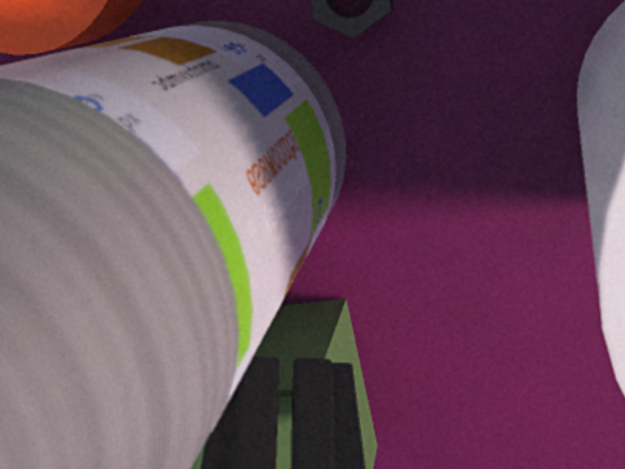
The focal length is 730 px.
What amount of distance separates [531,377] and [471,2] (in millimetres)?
90

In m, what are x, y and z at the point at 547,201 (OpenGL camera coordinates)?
(0.052, 0.007, -0.164)

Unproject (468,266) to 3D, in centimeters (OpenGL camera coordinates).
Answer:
(3.7, -0.7, -17.3)

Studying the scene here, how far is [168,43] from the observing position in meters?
0.122

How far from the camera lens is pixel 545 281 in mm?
171

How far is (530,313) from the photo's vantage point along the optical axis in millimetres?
174

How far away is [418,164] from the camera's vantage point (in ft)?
0.548

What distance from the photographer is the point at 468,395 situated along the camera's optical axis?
18.5 centimetres

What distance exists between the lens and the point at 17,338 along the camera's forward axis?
0.062 metres

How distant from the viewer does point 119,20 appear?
0.540 feet

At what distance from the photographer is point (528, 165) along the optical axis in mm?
162
